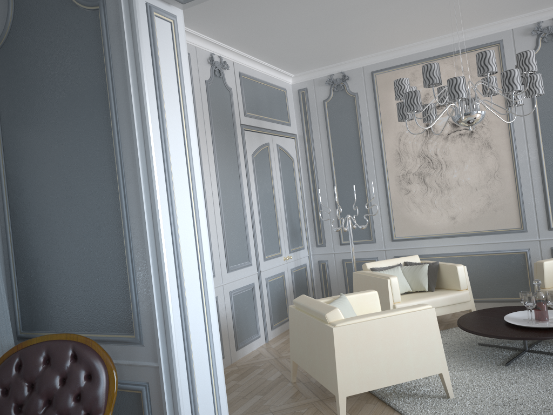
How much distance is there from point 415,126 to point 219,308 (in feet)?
8.98

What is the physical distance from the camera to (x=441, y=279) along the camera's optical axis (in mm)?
4417

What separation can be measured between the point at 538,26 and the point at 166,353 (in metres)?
4.39

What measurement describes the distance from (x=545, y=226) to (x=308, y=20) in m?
2.87

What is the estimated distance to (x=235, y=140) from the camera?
14.5 ft

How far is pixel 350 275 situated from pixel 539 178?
2137mm

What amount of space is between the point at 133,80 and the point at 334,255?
3891 mm

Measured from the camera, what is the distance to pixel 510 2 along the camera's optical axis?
409 cm

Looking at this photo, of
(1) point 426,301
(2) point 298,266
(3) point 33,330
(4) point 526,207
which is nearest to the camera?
(3) point 33,330

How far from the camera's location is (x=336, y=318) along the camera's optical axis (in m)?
2.76

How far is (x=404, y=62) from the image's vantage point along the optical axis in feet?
16.4

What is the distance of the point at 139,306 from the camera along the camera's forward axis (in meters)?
1.96

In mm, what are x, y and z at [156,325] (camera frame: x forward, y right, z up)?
(1904, -476, -500)

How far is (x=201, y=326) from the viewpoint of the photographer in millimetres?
2068

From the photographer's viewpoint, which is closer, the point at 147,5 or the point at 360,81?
the point at 147,5

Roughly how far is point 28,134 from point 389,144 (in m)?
3.72

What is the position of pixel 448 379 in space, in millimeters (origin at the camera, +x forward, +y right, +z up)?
(2804, 1007, -1053)

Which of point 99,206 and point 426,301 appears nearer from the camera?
point 99,206

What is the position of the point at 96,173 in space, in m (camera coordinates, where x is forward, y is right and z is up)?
(2.05, -0.77, 0.11)

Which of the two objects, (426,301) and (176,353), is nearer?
(176,353)

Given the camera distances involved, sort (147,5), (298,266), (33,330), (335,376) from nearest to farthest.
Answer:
(147,5), (33,330), (335,376), (298,266)

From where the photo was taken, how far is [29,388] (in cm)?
184

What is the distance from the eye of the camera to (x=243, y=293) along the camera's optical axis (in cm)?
424
